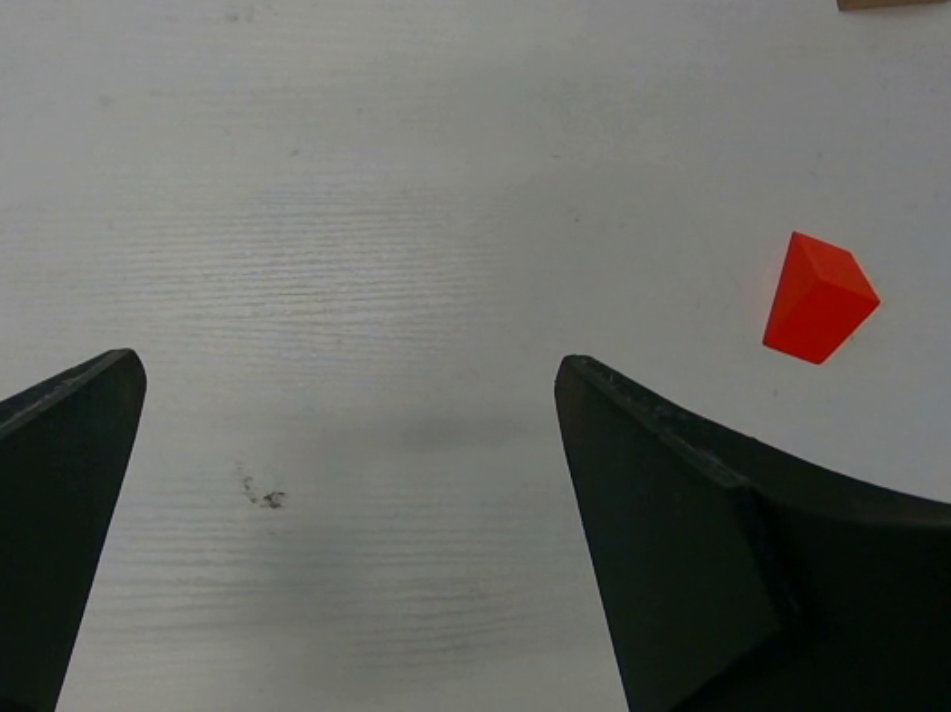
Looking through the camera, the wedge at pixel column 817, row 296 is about 257 mm away.
